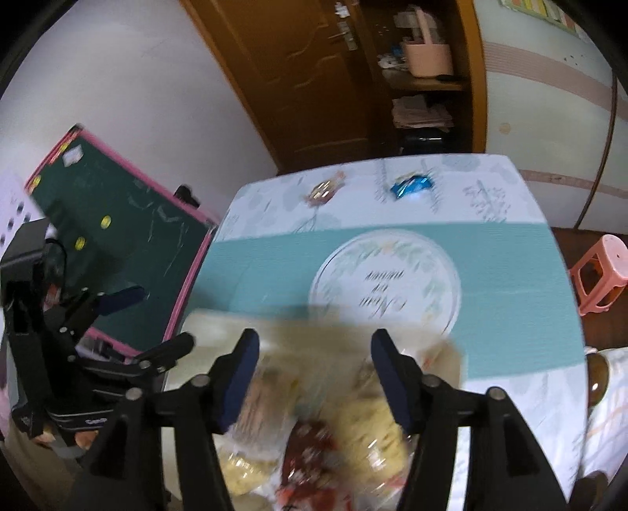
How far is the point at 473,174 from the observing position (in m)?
0.345

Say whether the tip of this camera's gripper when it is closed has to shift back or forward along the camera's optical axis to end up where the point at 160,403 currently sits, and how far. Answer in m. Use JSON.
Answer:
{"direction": "back", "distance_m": 0.066}

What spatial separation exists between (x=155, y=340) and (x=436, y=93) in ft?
5.215

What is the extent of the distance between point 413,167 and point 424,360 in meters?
0.357

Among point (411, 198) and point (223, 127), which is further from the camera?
point (223, 127)

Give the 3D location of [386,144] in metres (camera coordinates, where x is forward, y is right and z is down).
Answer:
(1.364, 0.472, -0.823)

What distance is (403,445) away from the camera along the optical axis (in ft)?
0.508

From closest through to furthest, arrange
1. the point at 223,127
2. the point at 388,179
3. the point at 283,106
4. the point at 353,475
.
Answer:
the point at 353,475 → the point at 388,179 → the point at 223,127 → the point at 283,106

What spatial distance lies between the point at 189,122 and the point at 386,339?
130.2cm

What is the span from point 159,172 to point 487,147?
4.363ft

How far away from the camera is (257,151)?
145.8 centimetres

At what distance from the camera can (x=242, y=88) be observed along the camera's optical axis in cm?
115.4

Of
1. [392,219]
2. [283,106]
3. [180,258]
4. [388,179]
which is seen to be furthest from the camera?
[283,106]

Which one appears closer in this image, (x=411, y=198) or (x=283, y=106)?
(x=411, y=198)

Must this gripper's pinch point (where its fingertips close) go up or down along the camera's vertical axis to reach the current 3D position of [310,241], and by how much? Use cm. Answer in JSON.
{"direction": "up", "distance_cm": 8.3}

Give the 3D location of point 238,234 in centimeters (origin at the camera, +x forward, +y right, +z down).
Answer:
(46.6, -15.4, -7.3)

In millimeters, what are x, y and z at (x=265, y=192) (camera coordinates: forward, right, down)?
(519, -112, -177)

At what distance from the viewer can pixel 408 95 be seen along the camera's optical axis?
3.271 ft

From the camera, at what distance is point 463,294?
253 millimetres

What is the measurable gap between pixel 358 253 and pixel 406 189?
0.142m

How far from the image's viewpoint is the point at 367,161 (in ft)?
1.504

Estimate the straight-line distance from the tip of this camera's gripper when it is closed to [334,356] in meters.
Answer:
0.150

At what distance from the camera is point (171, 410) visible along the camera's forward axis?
0.062 meters

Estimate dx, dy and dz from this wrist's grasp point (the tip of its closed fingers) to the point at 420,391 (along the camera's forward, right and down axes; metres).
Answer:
(-0.057, 0.037, 0.007)

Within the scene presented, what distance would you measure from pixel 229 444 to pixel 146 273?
22.50 inches

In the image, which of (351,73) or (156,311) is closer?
(156,311)

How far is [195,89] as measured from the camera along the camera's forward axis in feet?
2.920
